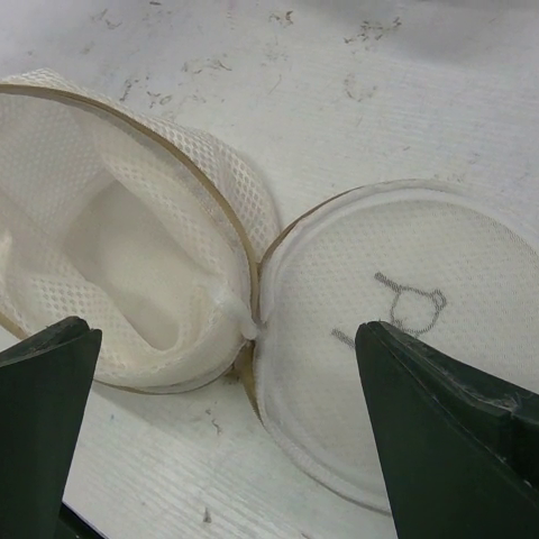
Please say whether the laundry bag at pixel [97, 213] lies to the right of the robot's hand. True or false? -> false
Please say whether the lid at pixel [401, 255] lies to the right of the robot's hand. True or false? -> true
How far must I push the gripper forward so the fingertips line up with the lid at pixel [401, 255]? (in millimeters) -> Estimated 92 millimeters.
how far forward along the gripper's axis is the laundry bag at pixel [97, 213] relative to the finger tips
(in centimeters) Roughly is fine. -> Around 17 centimeters forward.
